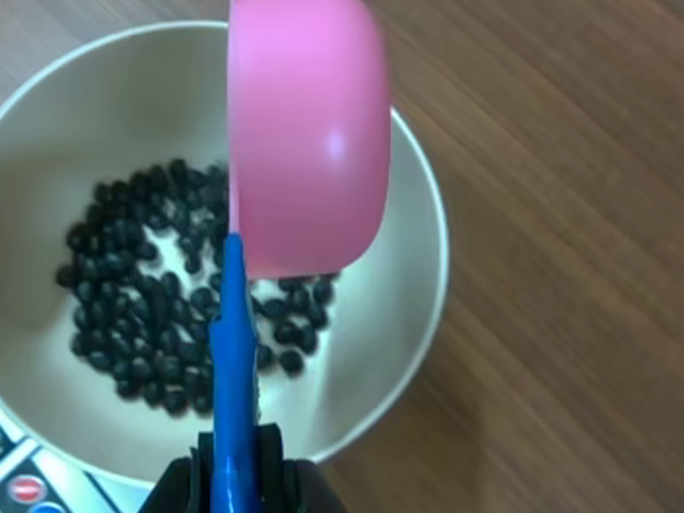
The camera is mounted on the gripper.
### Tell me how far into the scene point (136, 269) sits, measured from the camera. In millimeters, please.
about 255 mm

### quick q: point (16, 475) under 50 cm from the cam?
yep

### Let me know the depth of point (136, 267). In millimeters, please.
about 256 mm

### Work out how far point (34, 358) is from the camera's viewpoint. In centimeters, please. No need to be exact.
about 22 cm

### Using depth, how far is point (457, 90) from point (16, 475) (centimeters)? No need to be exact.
about 30 cm

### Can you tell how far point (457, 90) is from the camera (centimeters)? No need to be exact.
about 37 cm

